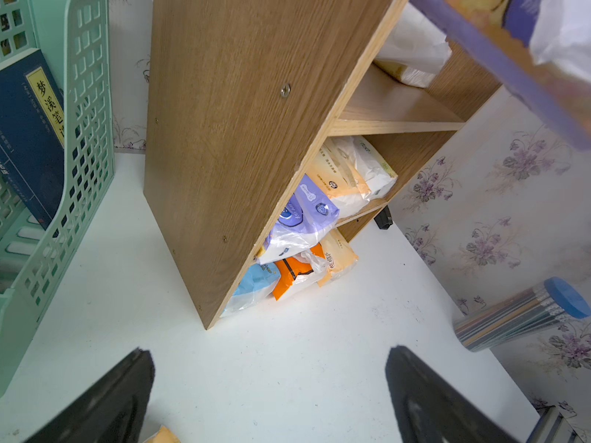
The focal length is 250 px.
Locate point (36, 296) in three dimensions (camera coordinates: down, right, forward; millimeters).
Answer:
(79, -288, 249)

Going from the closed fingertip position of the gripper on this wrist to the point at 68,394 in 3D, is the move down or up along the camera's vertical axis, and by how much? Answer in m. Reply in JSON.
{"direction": "down", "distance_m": 0.125}

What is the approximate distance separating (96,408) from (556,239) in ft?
2.697

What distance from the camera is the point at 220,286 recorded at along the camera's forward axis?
28.7 centimetres

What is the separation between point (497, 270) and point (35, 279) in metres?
0.904

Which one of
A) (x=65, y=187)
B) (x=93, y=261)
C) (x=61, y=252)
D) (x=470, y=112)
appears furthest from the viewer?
(x=470, y=112)

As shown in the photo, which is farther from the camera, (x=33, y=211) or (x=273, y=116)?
(x=33, y=211)

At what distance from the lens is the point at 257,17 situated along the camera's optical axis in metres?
0.161

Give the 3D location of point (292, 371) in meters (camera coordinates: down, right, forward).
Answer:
(0.212, -0.006, 0.377)

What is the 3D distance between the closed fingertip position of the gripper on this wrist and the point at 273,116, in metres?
0.139

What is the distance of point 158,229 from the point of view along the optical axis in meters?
0.406

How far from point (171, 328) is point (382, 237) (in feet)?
1.861

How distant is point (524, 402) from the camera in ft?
1.898

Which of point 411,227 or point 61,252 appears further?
point 411,227

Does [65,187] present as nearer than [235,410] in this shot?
Yes

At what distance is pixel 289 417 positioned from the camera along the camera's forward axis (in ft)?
1.113

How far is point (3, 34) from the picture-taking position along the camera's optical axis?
22.7 centimetres

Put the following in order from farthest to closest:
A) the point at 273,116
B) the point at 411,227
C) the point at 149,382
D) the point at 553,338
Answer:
the point at 411,227 → the point at 553,338 → the point at 273,116 → the point at 149,382

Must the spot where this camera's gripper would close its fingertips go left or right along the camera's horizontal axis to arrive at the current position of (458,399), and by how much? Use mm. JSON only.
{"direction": "right", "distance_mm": 53}

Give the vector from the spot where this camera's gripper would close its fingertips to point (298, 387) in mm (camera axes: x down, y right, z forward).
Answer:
(178, 12, 273)

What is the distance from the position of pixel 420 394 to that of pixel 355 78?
5.12 inches

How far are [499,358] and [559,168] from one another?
1.459 ft

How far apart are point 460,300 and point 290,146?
2.592 feet

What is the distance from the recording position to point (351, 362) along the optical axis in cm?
43.5

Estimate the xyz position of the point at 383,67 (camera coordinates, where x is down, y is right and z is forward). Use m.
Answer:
(-0.186, 0.112, 0.329)

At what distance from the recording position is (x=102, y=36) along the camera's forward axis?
0.269 metres

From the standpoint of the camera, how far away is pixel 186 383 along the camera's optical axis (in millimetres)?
303
